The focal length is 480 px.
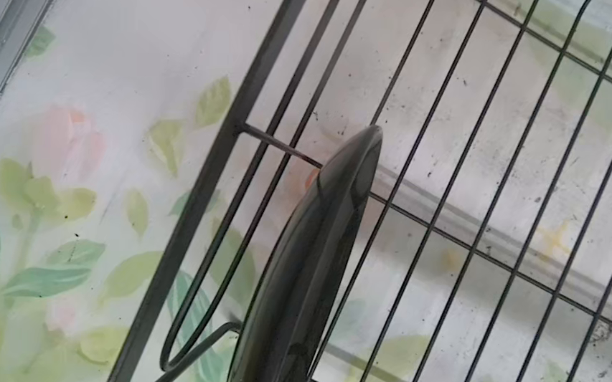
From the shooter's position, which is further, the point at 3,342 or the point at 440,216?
the point at 3,342

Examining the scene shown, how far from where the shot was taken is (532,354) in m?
0.274

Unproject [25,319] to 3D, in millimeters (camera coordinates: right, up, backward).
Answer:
(-152, -65, -296)

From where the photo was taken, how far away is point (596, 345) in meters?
0.271

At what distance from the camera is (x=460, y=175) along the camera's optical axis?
27.2 cm

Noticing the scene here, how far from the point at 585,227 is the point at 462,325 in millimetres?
90

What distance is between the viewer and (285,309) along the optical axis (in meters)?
0.144

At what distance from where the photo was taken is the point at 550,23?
0.866ft

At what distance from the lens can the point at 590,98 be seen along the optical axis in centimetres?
25.9

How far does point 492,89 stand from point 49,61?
251 millimetres

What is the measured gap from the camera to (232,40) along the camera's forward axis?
0.927 feet

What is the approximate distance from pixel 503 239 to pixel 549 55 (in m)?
0.105

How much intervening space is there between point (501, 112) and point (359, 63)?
0.087 m

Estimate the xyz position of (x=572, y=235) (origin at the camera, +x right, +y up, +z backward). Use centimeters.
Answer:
(15.8, -2.4, -26.8)

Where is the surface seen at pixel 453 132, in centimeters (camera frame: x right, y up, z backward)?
(8.7, 3.3, -27.1)

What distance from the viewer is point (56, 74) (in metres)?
0.290

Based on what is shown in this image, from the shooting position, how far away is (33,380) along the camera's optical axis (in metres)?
0.297

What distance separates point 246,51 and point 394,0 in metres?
0.090

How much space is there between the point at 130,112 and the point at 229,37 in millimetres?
69
